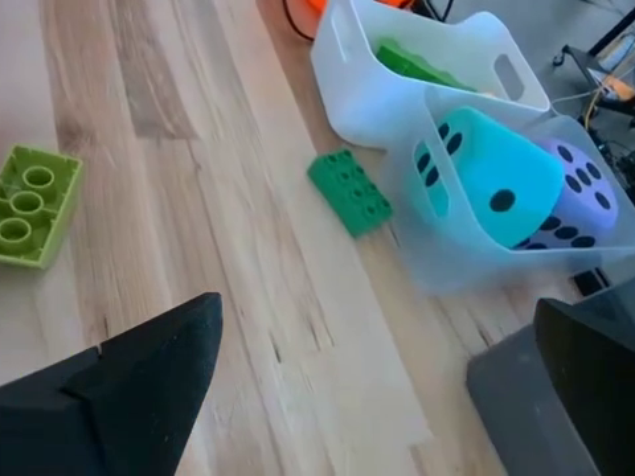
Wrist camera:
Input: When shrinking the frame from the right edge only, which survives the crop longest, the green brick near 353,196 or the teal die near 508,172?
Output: the green brick
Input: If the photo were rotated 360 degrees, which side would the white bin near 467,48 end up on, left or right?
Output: right
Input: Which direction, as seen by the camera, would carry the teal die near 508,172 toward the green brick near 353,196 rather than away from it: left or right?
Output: left
